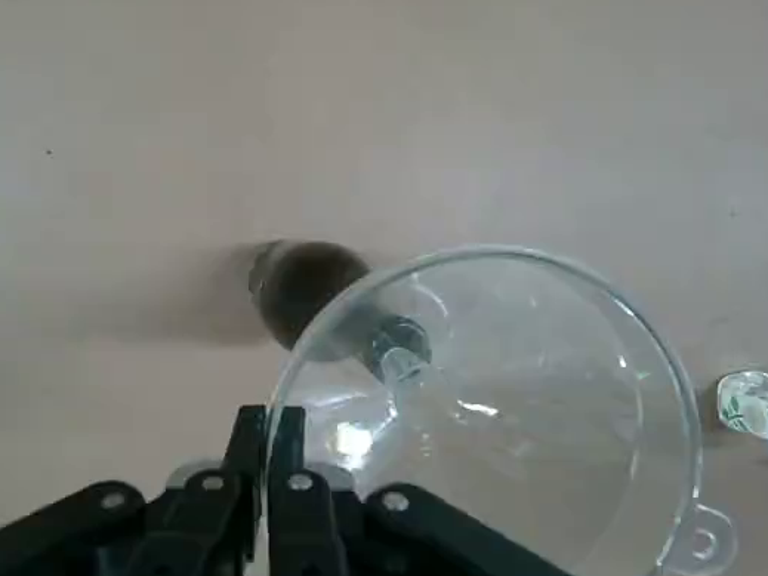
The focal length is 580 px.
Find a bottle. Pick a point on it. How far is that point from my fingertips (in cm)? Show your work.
Where the fingertips would meet: at (273, 437), depth ≈ 15.6 cm
Bottle: at (743, 391), depth ≈ 59.8 cm
Ahead = object depth − fingertip depth = 59.8 − 15.6 = 44.2 cm
Right of the fingertips ≈ 47.0 cm
Down from the fingertips ≈ 9.7 cm
Total distance = √(ahead² + right² + down²) = √(44.2² + 47.0² + 9.7²) = 65.2 cm
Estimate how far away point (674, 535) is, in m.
0.159
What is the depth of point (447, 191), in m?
0.559
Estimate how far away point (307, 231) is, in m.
0.537
